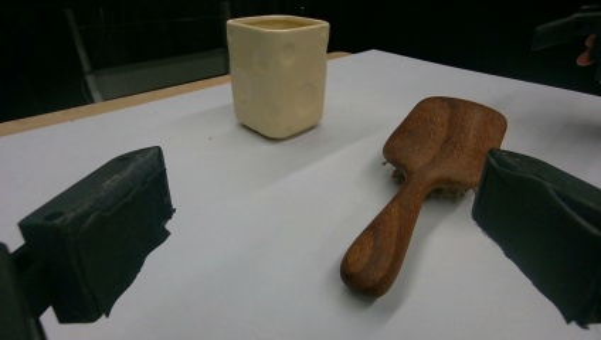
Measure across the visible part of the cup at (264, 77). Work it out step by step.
Actual span ~ 9.6 cm
Opposite edges: (231, 77), (325, 77)
Span in the image = 325 - 231 = 94 px
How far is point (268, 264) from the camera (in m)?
0.192
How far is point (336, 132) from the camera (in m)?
0.352
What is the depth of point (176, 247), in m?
0.201
